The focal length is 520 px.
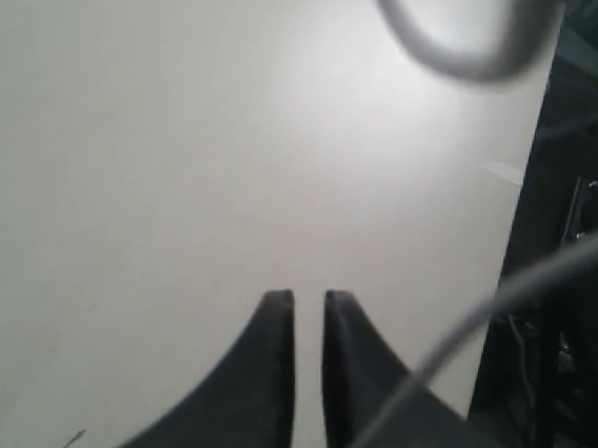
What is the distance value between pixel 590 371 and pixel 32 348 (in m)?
0.408

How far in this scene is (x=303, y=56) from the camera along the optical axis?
1.783ft

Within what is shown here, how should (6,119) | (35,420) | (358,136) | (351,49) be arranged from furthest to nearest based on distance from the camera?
(351,49), (358,136), (6,119), (35,420)

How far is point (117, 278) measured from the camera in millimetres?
371

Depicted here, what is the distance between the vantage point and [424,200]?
0.472m

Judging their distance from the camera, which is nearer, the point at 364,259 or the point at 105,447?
the point at 105,447

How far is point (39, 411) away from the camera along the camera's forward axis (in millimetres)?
320

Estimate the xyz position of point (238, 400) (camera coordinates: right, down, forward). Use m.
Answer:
(-0.008, 0.025, 0.075)

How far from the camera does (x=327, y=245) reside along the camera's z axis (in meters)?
0.423

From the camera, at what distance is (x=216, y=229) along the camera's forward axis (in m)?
0.409

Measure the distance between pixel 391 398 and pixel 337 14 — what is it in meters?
0.588

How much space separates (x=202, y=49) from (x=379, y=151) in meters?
0.205

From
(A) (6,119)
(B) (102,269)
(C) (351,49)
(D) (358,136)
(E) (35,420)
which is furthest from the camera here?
(C) (351,49)

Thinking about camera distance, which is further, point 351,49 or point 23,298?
point 351,49

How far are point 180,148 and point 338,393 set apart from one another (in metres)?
0.391

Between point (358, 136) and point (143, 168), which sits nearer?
point (143, 168)

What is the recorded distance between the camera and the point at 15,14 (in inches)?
18.97

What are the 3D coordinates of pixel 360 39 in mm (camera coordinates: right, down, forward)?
(70, -211, 580)

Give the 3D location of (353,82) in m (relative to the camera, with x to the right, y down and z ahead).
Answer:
(0.057, -0.150, 0.539)

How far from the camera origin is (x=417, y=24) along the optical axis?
621mm

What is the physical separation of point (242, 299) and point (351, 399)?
31.1cm

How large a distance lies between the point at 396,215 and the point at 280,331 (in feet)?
1.219

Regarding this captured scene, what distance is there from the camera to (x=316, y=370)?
0.102 metres
